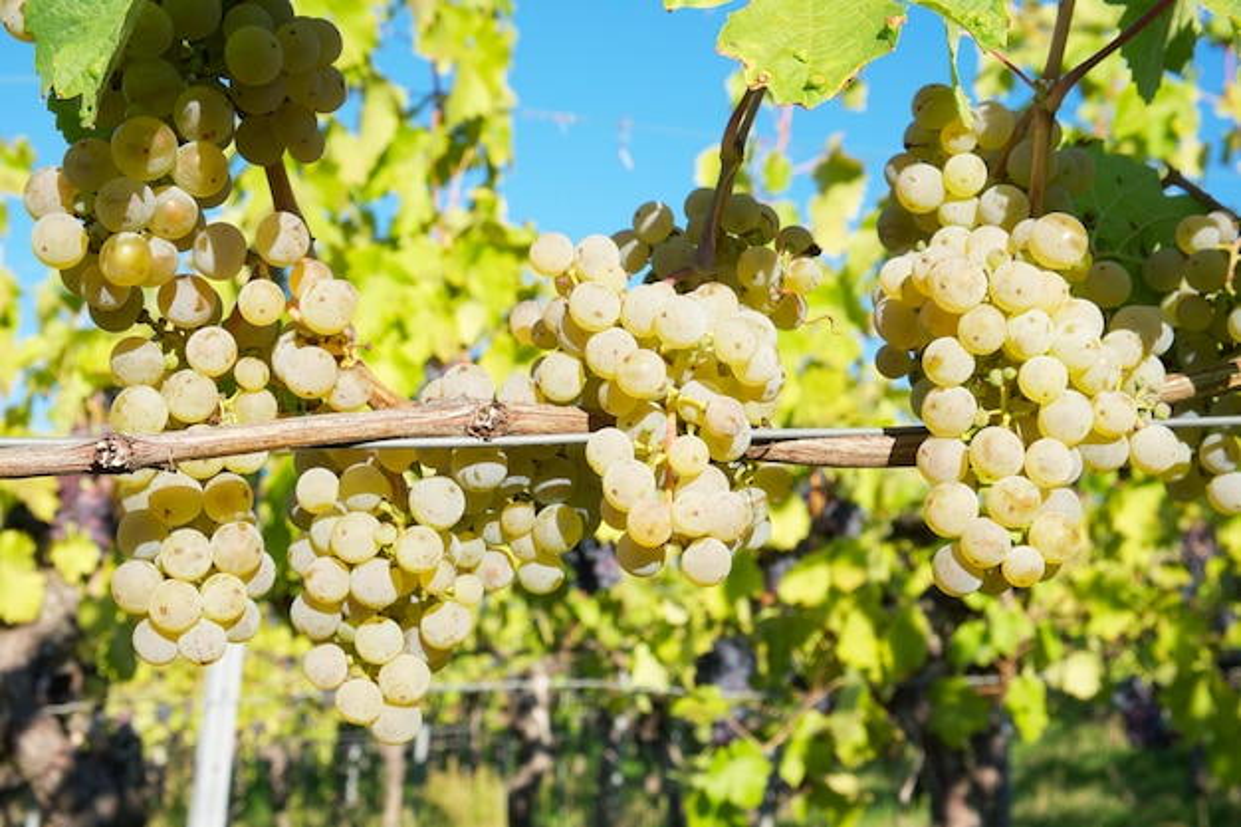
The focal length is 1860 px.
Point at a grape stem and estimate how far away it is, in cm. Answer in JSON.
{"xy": [292, 207], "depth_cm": 50.7}
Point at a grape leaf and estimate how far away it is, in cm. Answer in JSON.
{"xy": [1128, 207], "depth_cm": 60.3}
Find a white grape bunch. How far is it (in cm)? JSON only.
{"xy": [1010, 346], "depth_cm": 49.6}
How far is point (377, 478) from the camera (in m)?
0.50
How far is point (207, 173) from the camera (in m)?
0.48
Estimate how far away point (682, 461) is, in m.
0.47
